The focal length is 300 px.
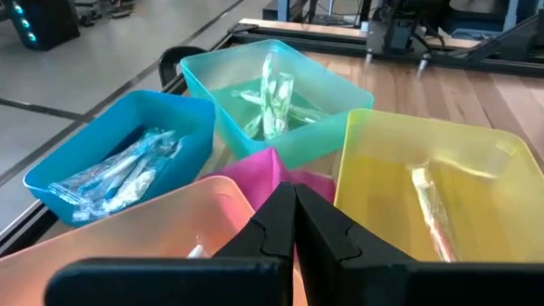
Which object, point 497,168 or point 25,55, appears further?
point 25,55

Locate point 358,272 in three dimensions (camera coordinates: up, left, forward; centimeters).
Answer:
(-2.0, -1.5, 5.1)

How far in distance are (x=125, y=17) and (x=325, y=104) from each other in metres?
3.985

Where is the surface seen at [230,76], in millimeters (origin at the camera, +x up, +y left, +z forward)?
(135, 74, 530)

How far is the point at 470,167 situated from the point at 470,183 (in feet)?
0.066

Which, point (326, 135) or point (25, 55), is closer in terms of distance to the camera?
point (326, 135)

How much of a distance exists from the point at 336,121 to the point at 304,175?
3.28 inches

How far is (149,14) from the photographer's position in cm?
367.2

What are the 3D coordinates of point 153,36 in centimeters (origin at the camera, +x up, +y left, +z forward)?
(122.3, 124.3, 310.9)

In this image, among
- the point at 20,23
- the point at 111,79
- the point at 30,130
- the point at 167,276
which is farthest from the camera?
the point at 20,23

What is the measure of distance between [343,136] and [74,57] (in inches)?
124.12

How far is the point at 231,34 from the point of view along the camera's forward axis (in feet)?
2.278

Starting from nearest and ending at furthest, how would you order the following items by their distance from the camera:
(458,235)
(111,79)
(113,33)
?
1. (458,235)
2. (111,79)
3. (113,33)

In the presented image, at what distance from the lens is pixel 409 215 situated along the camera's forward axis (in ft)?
1.084

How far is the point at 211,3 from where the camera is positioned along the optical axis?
4.021 metres

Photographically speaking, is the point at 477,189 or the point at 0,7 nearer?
the point at 477,189

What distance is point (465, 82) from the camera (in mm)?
569

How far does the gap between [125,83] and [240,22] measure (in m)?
1.939

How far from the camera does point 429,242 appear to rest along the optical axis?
1.001ft

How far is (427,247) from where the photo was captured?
30.1cm

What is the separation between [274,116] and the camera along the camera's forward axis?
428 millimetres

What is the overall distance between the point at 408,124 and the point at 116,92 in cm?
232.8

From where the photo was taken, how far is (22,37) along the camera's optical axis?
2787mm
